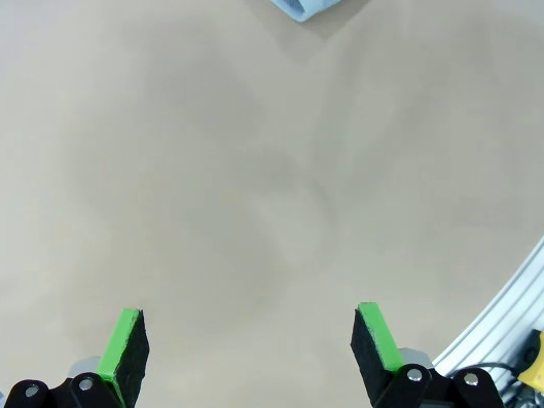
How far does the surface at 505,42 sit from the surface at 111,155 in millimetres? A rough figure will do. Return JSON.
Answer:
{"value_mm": 382}
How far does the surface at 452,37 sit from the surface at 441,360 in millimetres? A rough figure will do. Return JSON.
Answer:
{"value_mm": 408}
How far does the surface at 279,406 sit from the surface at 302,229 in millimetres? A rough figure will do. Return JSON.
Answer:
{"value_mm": 169}
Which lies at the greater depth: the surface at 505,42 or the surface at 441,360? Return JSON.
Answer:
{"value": "surface at 441,360"}
